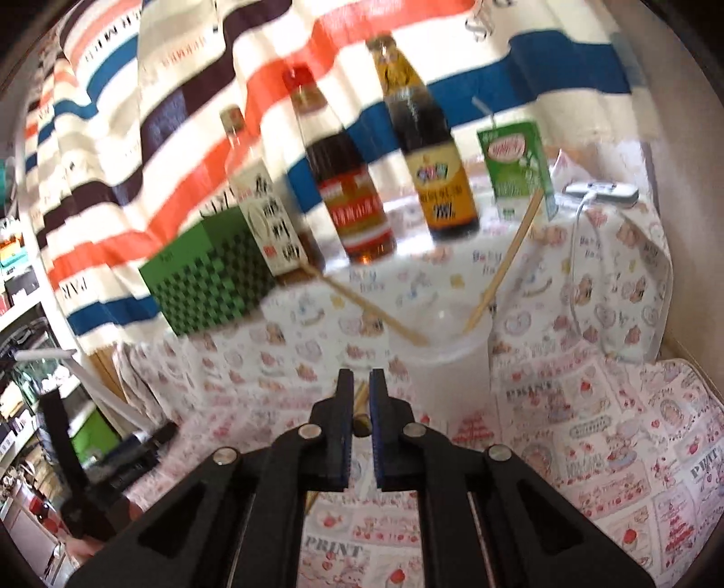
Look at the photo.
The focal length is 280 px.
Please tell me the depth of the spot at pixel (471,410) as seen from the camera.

approx. 24.5 cm

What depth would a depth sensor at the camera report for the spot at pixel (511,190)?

approx. 24.7 cm

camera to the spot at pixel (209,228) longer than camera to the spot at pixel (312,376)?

no

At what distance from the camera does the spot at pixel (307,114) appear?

approx. 25.5 cm

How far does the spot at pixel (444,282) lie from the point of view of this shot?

approx. 27.9 cm

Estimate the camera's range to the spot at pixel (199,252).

approx. 28.5 cm

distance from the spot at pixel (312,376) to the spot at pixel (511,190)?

approx. 34.7 cm

